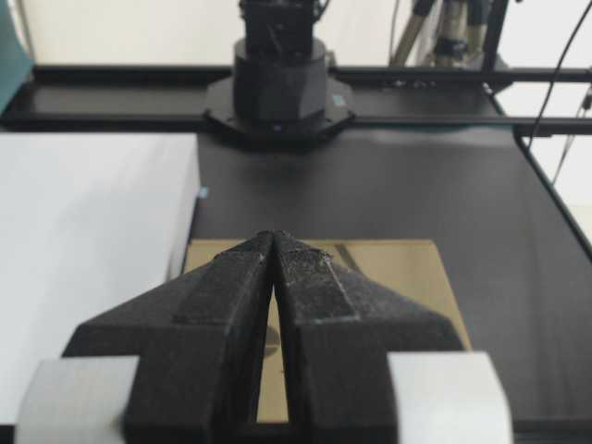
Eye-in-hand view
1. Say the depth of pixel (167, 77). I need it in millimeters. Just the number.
876
